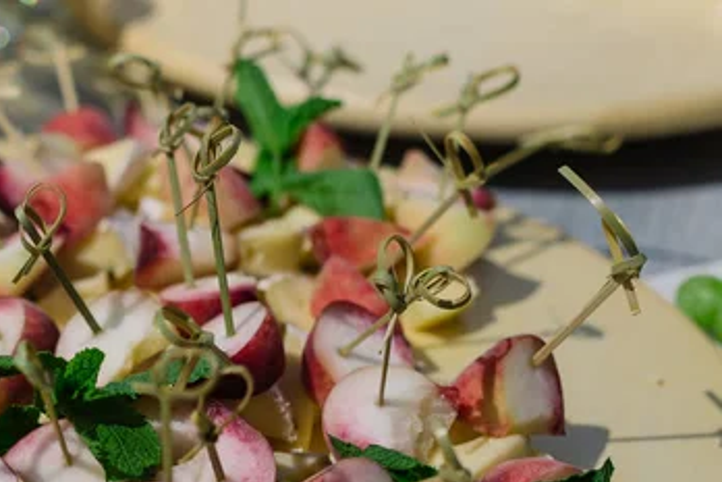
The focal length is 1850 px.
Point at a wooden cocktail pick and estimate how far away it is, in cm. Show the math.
Location: (206, 181)
Edge pixels: (212, 127), (227, 335)
Span in pixels = √((227 − 212)² + (335 − 127)²) = 209 px
Actual span ≈ 4.7 cm
Depth = focal length × actual span ÷ span in pixels = 1850 × 4.7 ÷ 209 = 41.6 cm
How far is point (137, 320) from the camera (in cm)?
45.2
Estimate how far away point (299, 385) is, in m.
0.465
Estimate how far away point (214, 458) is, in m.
0.408
